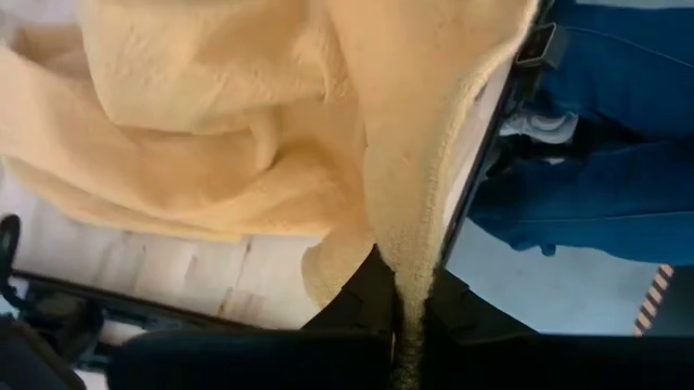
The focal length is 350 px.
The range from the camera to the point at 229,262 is 0.373m.
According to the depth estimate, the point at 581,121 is 0.592m from the camera.
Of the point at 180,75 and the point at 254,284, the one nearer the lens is the point at 180,75.
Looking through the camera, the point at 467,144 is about 0.411m away.
